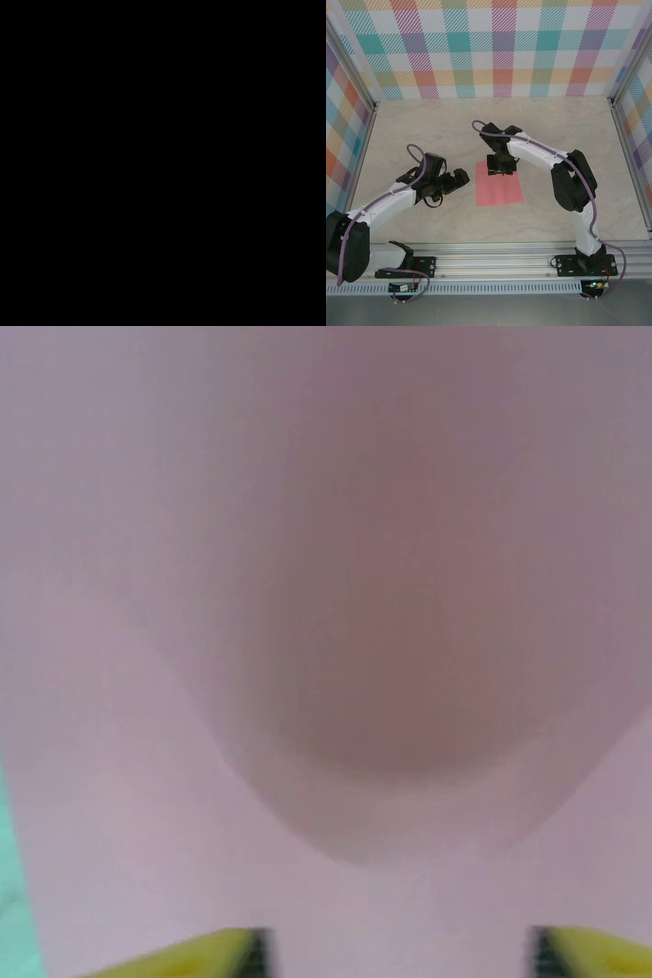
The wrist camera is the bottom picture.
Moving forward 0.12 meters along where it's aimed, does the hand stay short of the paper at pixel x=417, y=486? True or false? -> false
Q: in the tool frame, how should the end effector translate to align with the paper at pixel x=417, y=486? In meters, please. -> right: 0.003 meters, up: 0.049 meters
